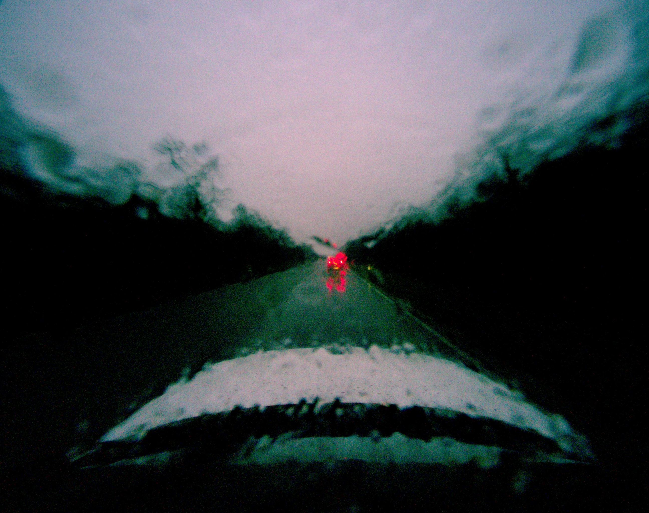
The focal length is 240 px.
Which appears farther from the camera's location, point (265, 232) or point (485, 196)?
point (265, 232)

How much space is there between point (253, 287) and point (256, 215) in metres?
25.8

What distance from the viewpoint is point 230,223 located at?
28691 mm

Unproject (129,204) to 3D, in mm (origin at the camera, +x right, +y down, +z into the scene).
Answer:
(-11231, -2832, 13632)

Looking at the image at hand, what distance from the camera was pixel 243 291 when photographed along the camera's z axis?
10.9 metres

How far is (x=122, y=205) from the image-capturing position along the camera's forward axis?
12796 mm

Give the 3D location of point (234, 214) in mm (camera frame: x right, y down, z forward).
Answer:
(-13633, -5851, 35008)

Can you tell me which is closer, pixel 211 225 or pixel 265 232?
pixel 211 225

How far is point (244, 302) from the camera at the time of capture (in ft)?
27.2

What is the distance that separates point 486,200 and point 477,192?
0.62 meters

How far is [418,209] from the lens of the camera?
17.8 meters

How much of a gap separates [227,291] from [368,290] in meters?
11.0

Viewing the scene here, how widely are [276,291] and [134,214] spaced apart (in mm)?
10075

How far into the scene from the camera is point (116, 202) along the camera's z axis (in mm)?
12641

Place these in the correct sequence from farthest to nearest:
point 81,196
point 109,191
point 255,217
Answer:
point 255,217
point 109,191
point 81,196

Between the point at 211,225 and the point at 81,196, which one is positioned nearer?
the point at 81,196

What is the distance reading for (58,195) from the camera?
9304 millimetres

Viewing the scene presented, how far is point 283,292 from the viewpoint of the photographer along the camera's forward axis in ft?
34.0

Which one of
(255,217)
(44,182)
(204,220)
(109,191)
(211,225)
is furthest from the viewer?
(255,217)

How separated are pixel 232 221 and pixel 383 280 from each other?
21708mm

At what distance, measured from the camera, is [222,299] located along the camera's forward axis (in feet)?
29.4

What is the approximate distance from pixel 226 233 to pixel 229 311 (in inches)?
868

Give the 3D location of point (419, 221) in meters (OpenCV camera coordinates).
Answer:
(7.26, -2.67, 19.40)
